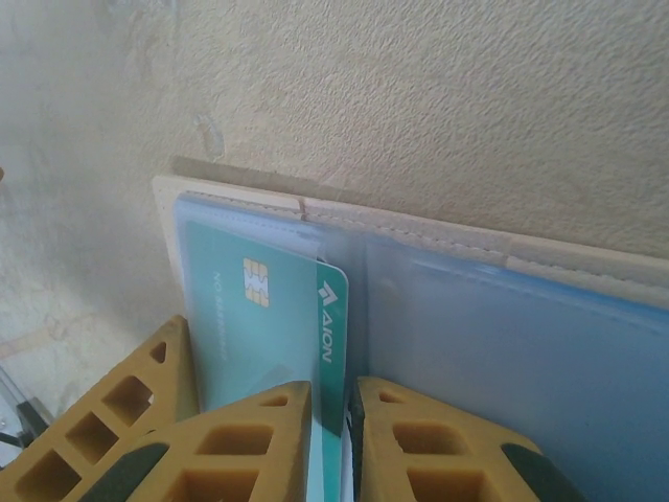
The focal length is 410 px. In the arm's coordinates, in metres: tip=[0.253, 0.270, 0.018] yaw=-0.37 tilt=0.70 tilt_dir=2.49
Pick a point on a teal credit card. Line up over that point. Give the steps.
Teal credit card: pixel (331, 314)
Going straight down, the gripper lands at: (335, 397)
Offset right in the image ≈ -0.001 m
Offset up in the image ≈ 0.021 m
Image right, in the arm's axes = (cos(yaw), sin(yaw)) = (cos(-0.37), sin(-0.37)) = (0.932, -0.362)
Image up, in the arm's axes = (-sin(yaw), cos(yaw)) = (0.362, 0.932)
Move = offset right * image right + offset up * image up = -0.001 * (0.932, -0.362) + 0.021 * (0.362, 0.932) = (0.007, 0.020) m
Target = tip + move = (0.253, 0.270) + (0.007, 0.020) = (0.260, 0.290) m
Distance to move = sqrt(0.007^2 + 0.020^2) = 0.021 m
Already lined up (within 0.02 m)? 0.021 >= 0.02, so no
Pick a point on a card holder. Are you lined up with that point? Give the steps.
Card holder: pixel (439, 246)
Going straight down, the gripper lands at: (335, 397)
Offset right in the image ≈ 0.019 m
Offset up in the image ≈ 0.039 m
Image right, in the arm's axes = (cos(yaw), sin(yaw)) = (cos(-0.37), sin(-0.37)) = (0.932, -0.362)
Image up, in the arm's axes = (-sin(yaw), cos(yaw)) = (0.362, 0.932)
Move = offset right * image right + offset up * image up = 0.019 * (0.932, -0.362) + 0.039 * (0.362, 0.932) = (0.032, 0.029) m
Target = tip + move = (0.253, 0.270) + (0.032, 0.029) = (0.285, 0.299) m
Distance to move = sqrt(0.032^2 + 0.029^2) = 0.043 m
Lined up (within 0.02 m)? 0.043 >= 0.02, so no
